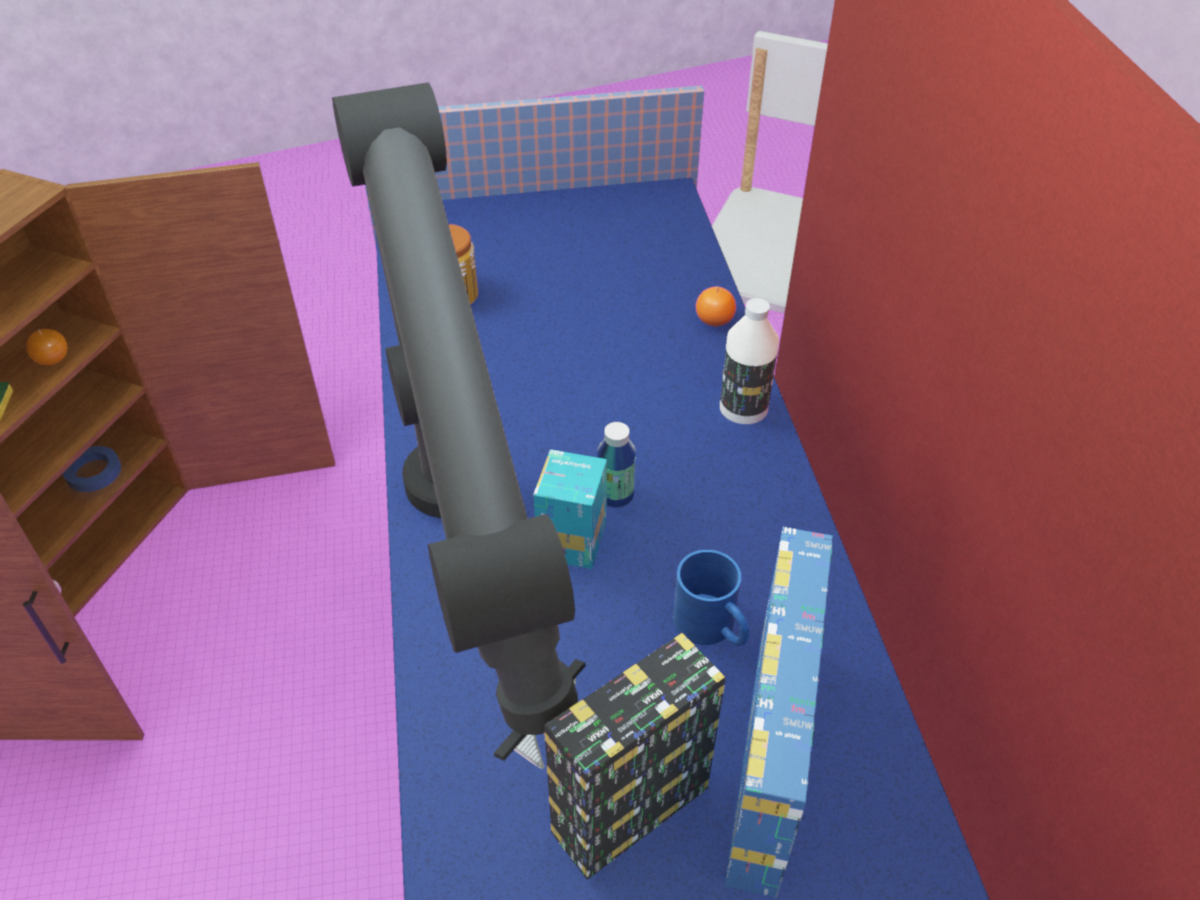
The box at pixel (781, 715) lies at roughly 97 centimetres from the camera.
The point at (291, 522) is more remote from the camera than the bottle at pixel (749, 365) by 108 centimetres.
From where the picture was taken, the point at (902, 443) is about 171 centimetres away.
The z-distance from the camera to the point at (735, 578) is 124 centimetres.
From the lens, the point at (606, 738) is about 94 centimetres away.
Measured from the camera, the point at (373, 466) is 264 centimetres away.
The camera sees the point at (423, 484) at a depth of 139 centimetres.
